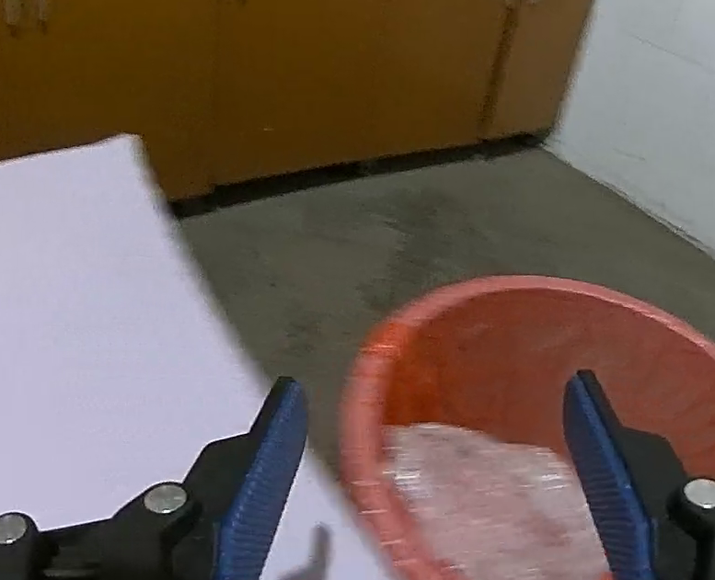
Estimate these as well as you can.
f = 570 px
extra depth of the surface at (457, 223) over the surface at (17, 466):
111.3 centimetres
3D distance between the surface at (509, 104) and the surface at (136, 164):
134.0 centimetres
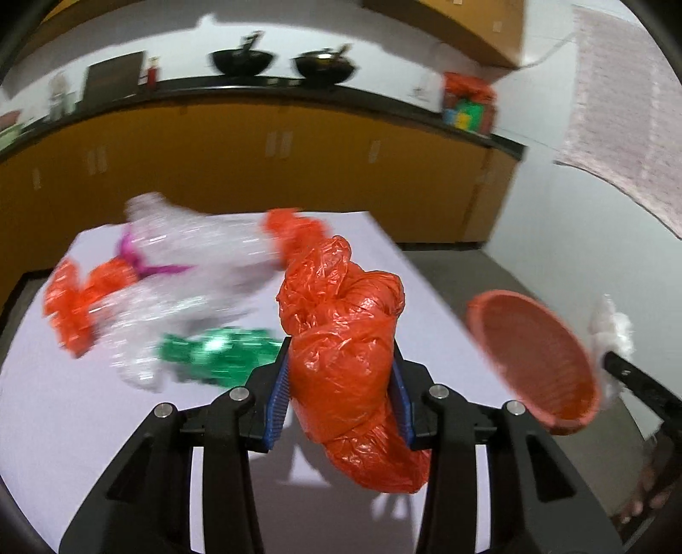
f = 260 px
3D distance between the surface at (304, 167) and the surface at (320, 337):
100.1 centimetres
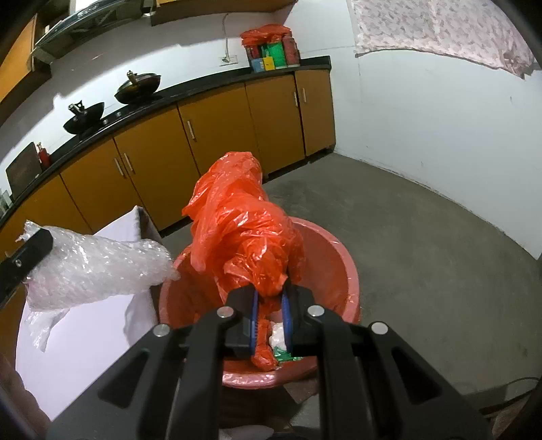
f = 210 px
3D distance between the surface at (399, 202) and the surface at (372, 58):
94.8 centimetres
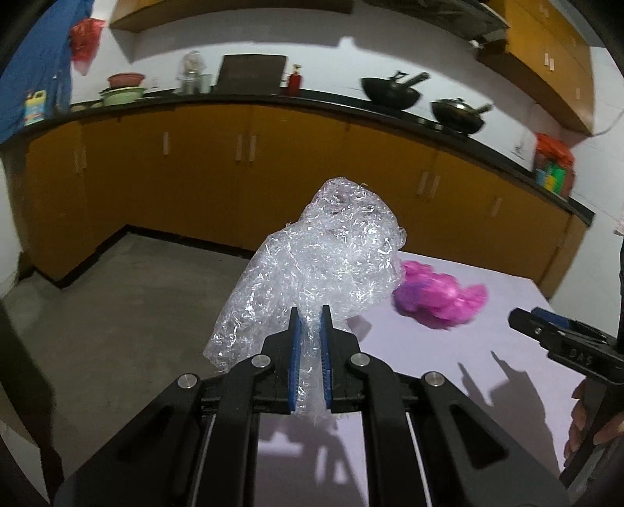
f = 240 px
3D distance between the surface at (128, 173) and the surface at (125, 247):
41.1 centimetres
